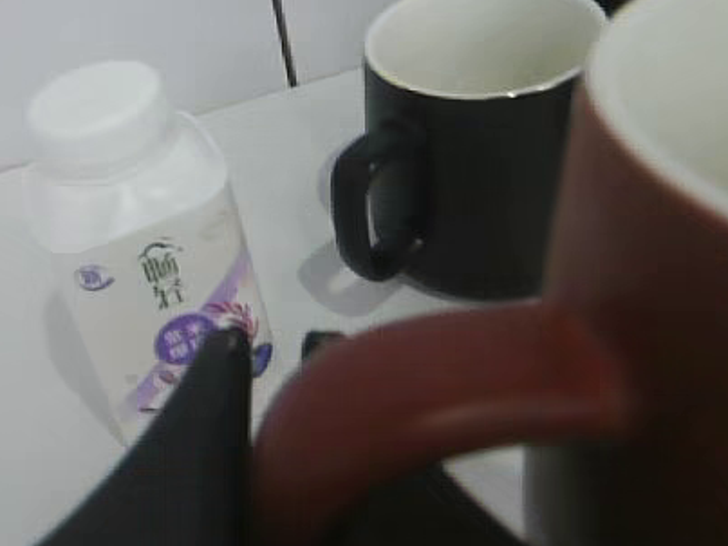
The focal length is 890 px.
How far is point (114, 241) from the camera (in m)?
0.24
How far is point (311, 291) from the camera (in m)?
0.34
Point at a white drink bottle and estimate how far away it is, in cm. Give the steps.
Position in the image: (134, 239)
Edges: (53, 269), (240, 220)
Apparent size = sqrt((240 - 53)^2 + (269 - 220)^2) = 193 px
True size: about 5.4 cm
Distance from the camera = focal length * true size / apparent size = 890 * 5.4 / 193 = 24.9 cm
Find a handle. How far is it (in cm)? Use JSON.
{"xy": [450, 384], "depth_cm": 7.6}
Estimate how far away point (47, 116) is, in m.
0.24
